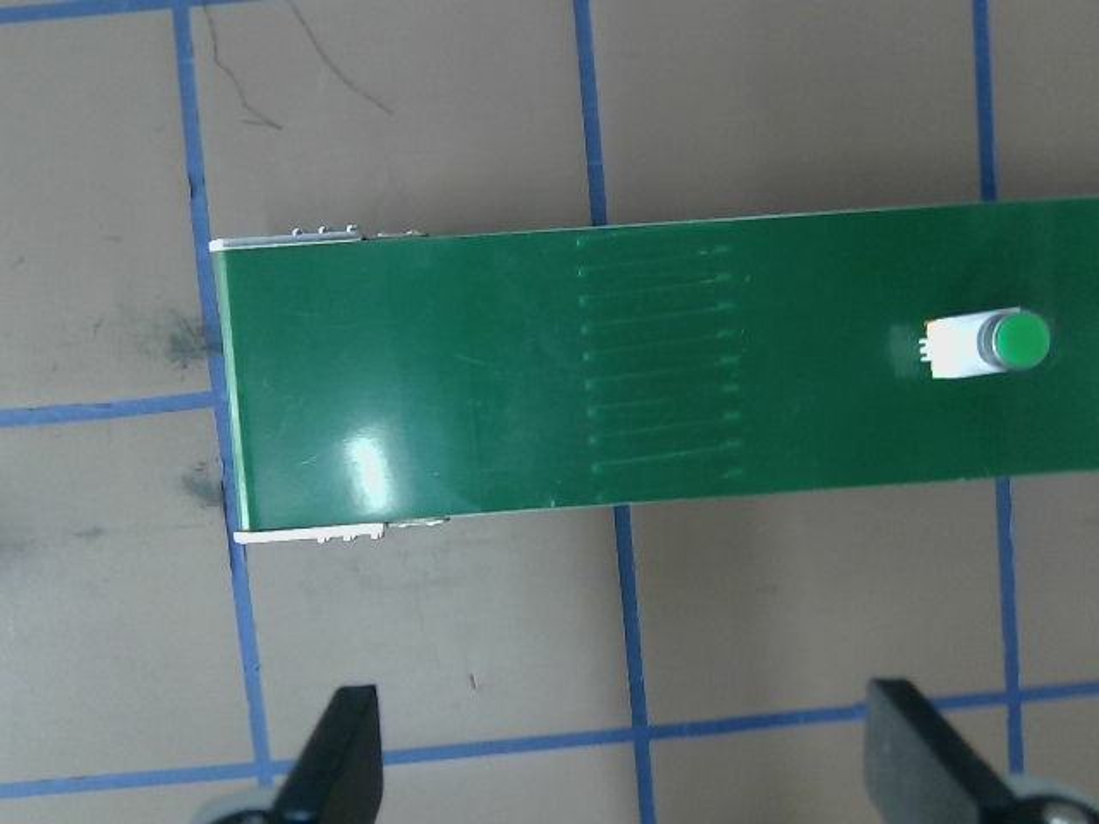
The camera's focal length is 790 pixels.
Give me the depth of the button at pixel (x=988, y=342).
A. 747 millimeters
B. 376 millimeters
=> B.
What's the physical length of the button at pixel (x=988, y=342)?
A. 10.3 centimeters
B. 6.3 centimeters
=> B.
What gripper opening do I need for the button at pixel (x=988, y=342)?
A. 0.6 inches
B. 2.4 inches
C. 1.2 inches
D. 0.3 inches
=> C.
